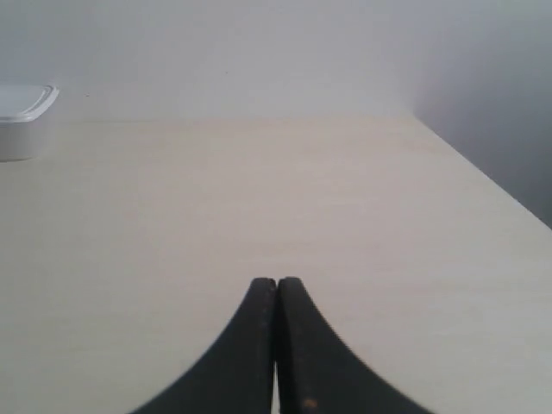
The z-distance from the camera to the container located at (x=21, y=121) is 529 mm.
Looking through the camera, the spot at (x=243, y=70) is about 657 mm away.
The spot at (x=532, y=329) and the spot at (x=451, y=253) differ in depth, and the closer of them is the spot at (x=532, y=329).
